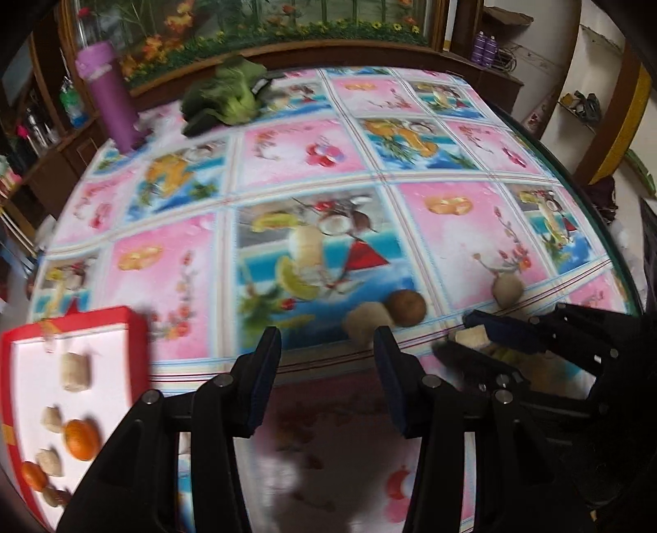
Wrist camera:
Estimate how far from the lens point column 360, row 367 is. I need it in centimeters. Roughly is fine. Digits only.
14
Estimate how far from the lens point column 360, row 474 is. I need it in centimeters. Roughly is fine. Digits only.
10
Estimate how far from the lens point column 238, row 385 is. I need it in centimeters. Roughly is fine. Digits only.
8
